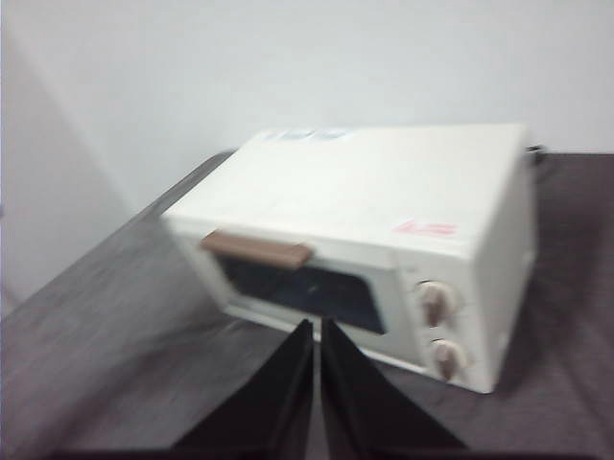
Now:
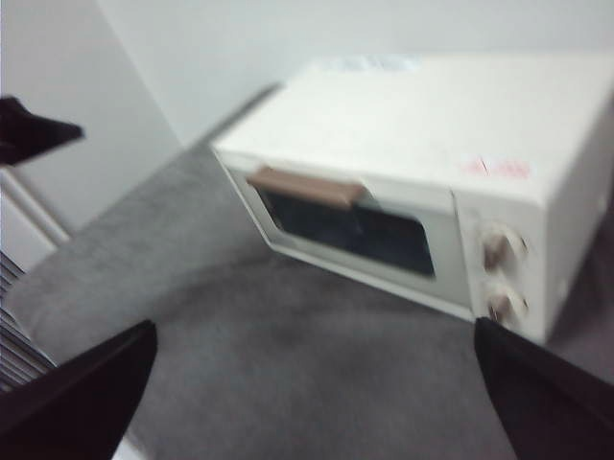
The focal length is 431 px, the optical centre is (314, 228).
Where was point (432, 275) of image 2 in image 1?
[382, 331]
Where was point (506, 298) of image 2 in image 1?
[451, 352]
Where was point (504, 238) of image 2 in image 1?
[441, 292]
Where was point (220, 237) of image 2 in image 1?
[174, 302]
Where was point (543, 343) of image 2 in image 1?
[492, 396]
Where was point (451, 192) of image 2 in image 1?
[390, 250]
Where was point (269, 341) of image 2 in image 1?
hidden
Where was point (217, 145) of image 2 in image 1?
[167, 211]
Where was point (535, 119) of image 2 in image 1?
[460, 183]
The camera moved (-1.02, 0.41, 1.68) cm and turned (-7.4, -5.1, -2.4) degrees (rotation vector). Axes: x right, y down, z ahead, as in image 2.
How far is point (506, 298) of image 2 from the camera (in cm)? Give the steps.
In image 1: (451, 352)
Lens distortion: small
Corrected for the turn = (451, 352) rotated by (7.4, 5.1, 2.4) degrees = (486, 303)
Shift in x = 486 - 506 = -20 px
Pixels from centre = 486 - 314 = 172 px
Depth = (focal length * move right - pixels from centre * move ahead) / shift = (431 * (-1.02) - 172 * 1.68) / (-20) = (-439.62 - 288.96) / (-20) = -728.58 / (-20) = 36.4 cm
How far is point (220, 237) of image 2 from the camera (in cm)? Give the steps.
In image 1: (174, 302)
Lens distortion: small
Corrected for the turn = (174, 302) rotated by (7.4, 5.1, 2.4) degrees = (215, 240)
Shift in x = 215 - 220 = -5 px, too small to triangulate
Estimated depth ≈ 70.8 cm
